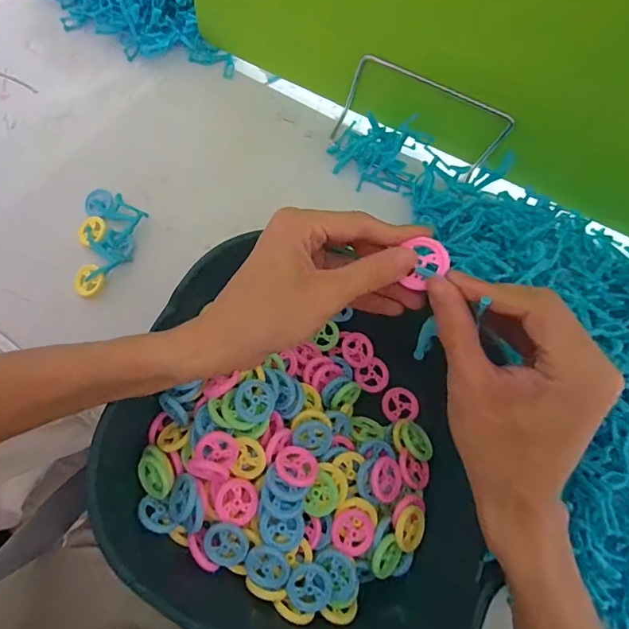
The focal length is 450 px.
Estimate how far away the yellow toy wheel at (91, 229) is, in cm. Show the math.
Endpoints: (89, 216), (89, 246)
Real span ≈ 2.9 cm
Span in the image = 246 − 216 = 30 px
Depth = focal length × real span ÷ span in the image = 450 × 2.9 ÷ 30 = 43.5 cm
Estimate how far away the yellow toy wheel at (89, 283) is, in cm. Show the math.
Endpoints: (89, 264), (89, 298)
Real span ≈ 3.2 cm
Span in the image = 298 − 264 = 34 px
Depth = focal length × real span ÷ span in the image = 450 × 3.2 ÷ 34 = 42.4 cm
